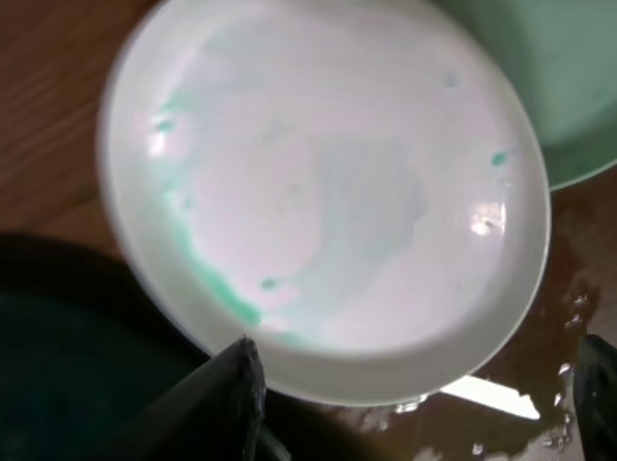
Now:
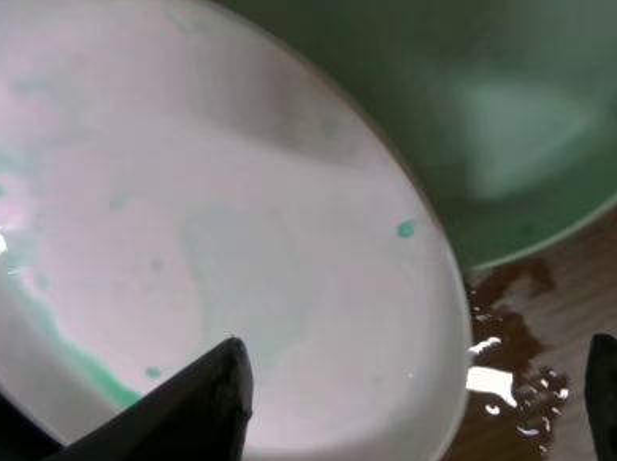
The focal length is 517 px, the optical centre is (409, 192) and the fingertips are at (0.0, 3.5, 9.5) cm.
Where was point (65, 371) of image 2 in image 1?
[192, 282]
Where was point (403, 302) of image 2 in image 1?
[485, 221]
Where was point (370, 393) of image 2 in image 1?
[450, 297]
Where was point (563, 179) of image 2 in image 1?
[605, 130]
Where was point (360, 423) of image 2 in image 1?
[439, 322]
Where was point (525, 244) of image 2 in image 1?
[578, 178]
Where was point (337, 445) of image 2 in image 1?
[416, 343]
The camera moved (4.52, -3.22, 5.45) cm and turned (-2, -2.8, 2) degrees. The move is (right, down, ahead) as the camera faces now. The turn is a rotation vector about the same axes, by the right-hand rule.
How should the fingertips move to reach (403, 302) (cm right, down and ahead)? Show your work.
Same point in image 1: (485, 221)
Lens distortion: small
Corrected for the turn = (485, 221) rotated by (2, 2.8, -2) degrees = (512, 200)
Disparity in x = 512 − 403 = 109 px
Pixels from centre = 512 − 409 = 103 px
Depth = (focal length × move right − pixels from centre × move ahead) ÷ disparity = (517 × 4.52 − 103 × 5.45) ÷ 109 = (2336.84 − 561.35) ÷ 109 = 1775.49 ÷ 109 = 16.3 cm
Right of the camera = (x − centre x) × depth ÷ focal length = (403 − 409) × 16.3 ÷ 517 = -0.2 cm
Down from the camera = (y − centre y) × depth ÷ focal length = (302 − 192) × 16.3 ÷ 517 = 3.5 cm
Offset = (right, down, depth) − fingertips = (-0.2, 3.5, 16.3) − (0.0, 3.5, 9.5) = (-0.2, 0.0, 6.8) cm
Between the fingers? no
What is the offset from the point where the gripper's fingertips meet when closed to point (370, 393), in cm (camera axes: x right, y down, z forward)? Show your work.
Same point in image 1: (450, 297)
Lens distortion: small
Corrected for the turn = (450, 297) rotated by (2, 2.8, -2) degrees = (479, 277)
Disparity in y = 277 − 393 = -116 px
Pixels from centre = 277 − 192 = 85 px
Depth = (focal length × move down − pixels from centre × move ahead) ÷ disparity = (517 × (-3.22) − 85 × 5.45) ÷ (-116) = (-1664.74 − 463.25) ÷ (-116) = -2127.99 ÷ (-116) = 18.3 cm
Right of the camera = (x − centre x) × depth ÷ focal length = (370 − 409) × 18.3 ÷ 517 = -1.4 cm
Down from the camera = (y − centre y) × depth ÷ focal length = (393 − 192) × 18.3 ÷ 517 = 7.1 cm
Offset = (right, down, depth) − fingertips = (-1.4, 7.1, 18.3) − (0.0, 3.5, 9.5) = (-1.4, 3.6, 8.8) cm
Between the fingers? no
